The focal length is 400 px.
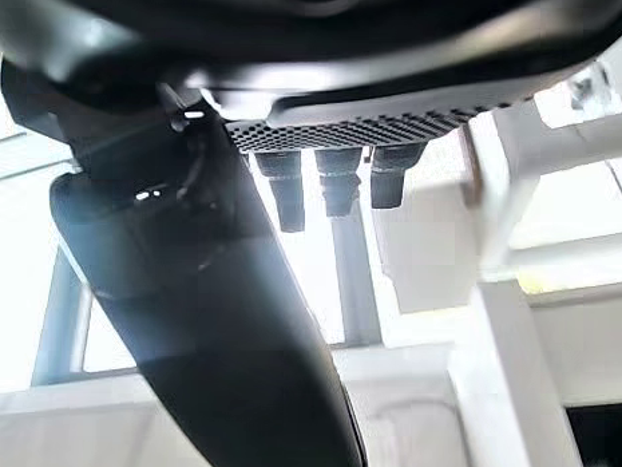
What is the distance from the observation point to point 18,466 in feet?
2.98

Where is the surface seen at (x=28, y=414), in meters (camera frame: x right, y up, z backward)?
(-0.725, -0.464, -0.964)

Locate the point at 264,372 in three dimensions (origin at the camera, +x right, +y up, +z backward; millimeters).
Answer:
(-8, -24, -68)

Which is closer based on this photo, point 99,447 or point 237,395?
point 237,395

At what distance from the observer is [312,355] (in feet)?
0.23

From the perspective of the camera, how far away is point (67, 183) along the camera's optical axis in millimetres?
58

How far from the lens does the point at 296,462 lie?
0.07 metres

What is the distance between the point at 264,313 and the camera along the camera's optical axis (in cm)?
6.6

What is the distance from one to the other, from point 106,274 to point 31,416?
48.05 inches

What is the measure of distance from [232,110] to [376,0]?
0.96 inches

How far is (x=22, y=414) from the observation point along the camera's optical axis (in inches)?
38.07

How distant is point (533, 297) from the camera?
1.323 ft

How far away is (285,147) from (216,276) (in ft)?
0.14

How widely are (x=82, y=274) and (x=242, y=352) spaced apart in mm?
28

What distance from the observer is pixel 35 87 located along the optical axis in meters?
0.05

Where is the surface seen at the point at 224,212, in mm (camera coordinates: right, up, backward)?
(-13, 3, -61)

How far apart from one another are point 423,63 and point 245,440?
0.07 meters

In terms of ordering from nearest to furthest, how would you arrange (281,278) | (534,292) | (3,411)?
(281,278), (534,292), (3,411)

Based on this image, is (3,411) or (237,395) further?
(3,411)

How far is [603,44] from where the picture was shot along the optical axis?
2.20 inches

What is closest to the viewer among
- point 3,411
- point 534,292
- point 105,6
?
point 105,6

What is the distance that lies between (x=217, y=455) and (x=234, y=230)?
42 millimetres

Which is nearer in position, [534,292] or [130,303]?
[130,303]
